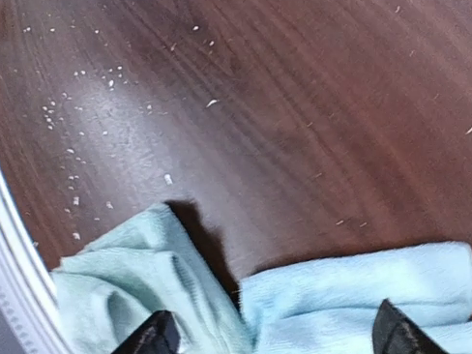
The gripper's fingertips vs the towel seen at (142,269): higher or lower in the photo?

The gripper's fingertips are lower in the photo.

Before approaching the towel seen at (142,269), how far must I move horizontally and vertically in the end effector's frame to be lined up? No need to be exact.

Go 0.09 metres to the left and 0.07 metres down.

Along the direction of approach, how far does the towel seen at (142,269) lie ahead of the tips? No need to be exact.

0.10 metres along the approach axis.

